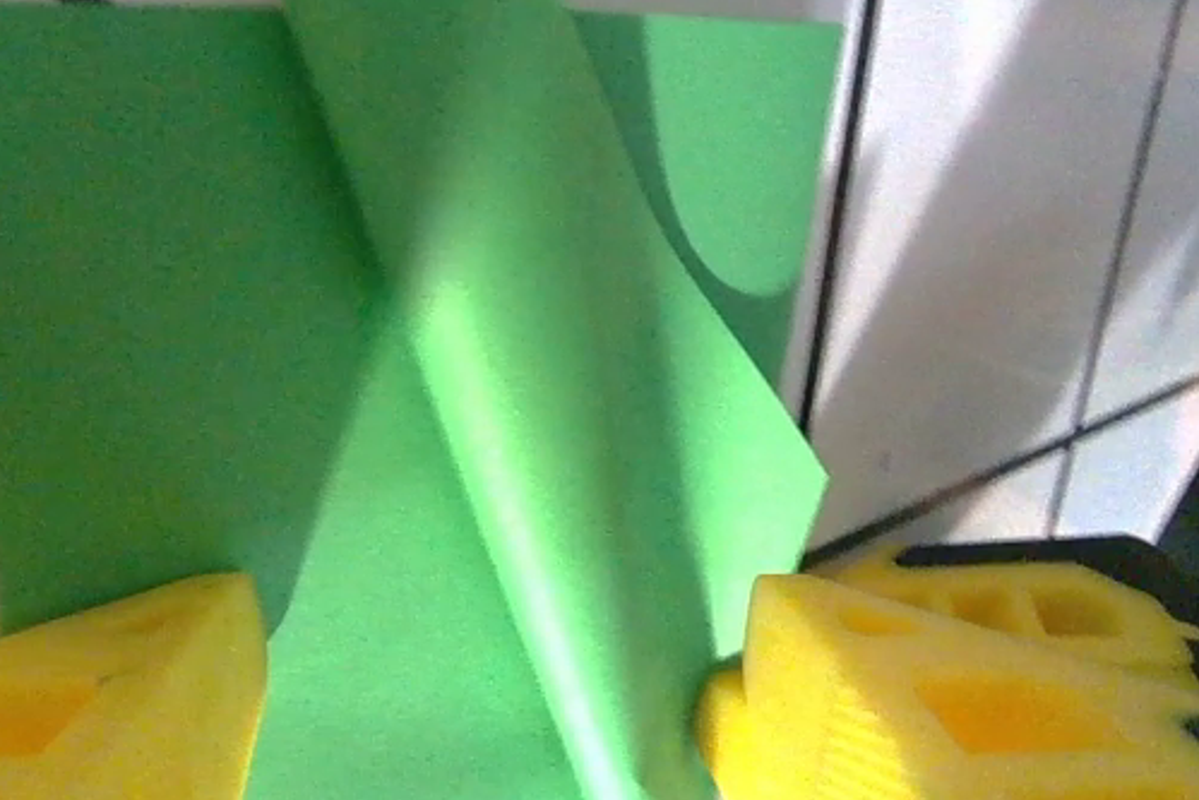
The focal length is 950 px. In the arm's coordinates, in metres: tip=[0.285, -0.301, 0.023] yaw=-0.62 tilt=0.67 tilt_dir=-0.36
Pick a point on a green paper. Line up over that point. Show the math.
Green paper: pixel (640, 476)
Going straight down, the gripper lands at: (423, 556)
Gap right in the picture ≈ 0.027 m
Gap up in the picture ≈ 0.003 m
Picture right, in the arm's axes = (cos(yaw), sin(yaw)) = (cos(-0.62), sin(-0.62)) = (0.814, -0.581)
Picture up, in the arm's axes = (-sin(yaw), cos(yaw)) = (0.581, 0.814)
Move = gap right · picture right + gap up · picture up = 0.027 · (0.814, -0.581) + 0.003 · (0.581, 0.814) = (0.024, -0.013) m
Goal = tip + move = (0.285, -0.301) + (0.024, -0.013) = (0.309, -0.314) m
Distance to move = √(0.024² + (-0.013)²) = 0.027 m
Lined up before the move (within 0.02 m)? 0.027 ≥ 0.02, so no
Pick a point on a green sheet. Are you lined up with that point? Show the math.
Green sheet: pixel (207, 392)
Going straight down, the gripper lands at: (423, 556)
Gap right in the picture ≈ -0.022 m
Gap up in the picture ≈ 0.025 m
Picture right, in the arm's axes = (cos(yaw), sin(yaw)) = (cos(-0.62), sin(-0.62)) = (0.814, -0.581)
Picture up, in the arm's axes = (-sin(yaw), cos(yaw)) = (0.581, 0.814)
Move = gap right · picture right + gap up · picture up = -0.022 · (0.814, -0.581) + 0.025 · (0.581, 0.814) = (-0.003, 0.033) m
Goal = tip + move = (0.285, -0.301) + (-0.003, 0.033) = (0.282, -0.268) m
Distance to move = √((-0.003)² + 0.033²) = 0.033 m
Lined up (within 0.02 m)? 0.033 ≥ 0.02, so no
